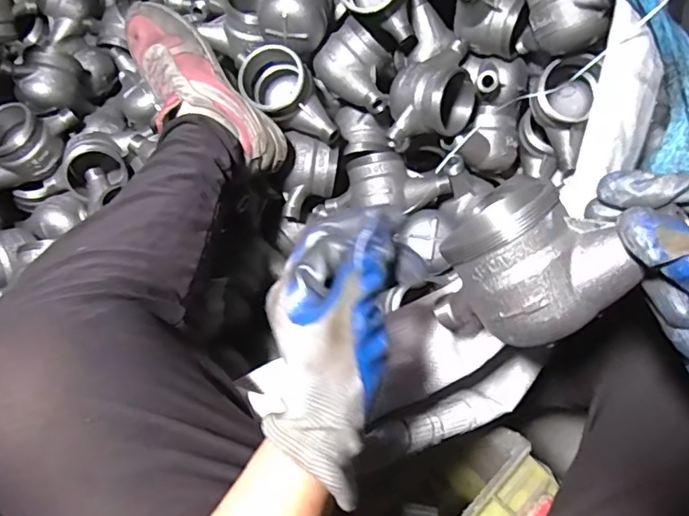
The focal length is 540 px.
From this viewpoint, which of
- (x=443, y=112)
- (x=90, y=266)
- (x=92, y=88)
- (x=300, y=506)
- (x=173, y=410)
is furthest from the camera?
(x=92, y=88)

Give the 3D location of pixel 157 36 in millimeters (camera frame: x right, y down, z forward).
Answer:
(-198, -235, 570)

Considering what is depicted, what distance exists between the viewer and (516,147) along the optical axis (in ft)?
2.331

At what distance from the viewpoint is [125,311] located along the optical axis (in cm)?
33.1

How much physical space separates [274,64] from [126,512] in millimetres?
523

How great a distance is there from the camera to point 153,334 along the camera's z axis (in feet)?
1.110

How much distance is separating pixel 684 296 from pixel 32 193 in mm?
782

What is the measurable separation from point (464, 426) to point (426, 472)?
0.511 m

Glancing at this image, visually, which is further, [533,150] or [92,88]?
[92,88]

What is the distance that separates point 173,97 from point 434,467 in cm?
68.5

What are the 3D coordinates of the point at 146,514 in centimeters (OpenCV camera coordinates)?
(-10.2, 13.2, 27.7)

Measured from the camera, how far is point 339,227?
319mm

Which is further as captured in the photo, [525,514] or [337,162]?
[337,162]

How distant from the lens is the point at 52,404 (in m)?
0.273

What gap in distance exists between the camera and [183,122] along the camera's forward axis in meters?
0.525

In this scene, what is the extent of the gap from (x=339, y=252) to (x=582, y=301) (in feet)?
0.442

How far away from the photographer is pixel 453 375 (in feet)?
1.340

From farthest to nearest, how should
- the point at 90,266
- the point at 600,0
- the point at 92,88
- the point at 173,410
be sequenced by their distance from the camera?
the point at 92,88
the point at 600,0
the point at 90,266
the point at 173,410

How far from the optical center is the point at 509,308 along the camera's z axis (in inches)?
11.99

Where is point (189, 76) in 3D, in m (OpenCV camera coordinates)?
(-0.161, -0.189, 0.561)

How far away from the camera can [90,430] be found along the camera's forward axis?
0.274 metres

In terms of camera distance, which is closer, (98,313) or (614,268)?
(614,268)

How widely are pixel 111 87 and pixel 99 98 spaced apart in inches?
1.11
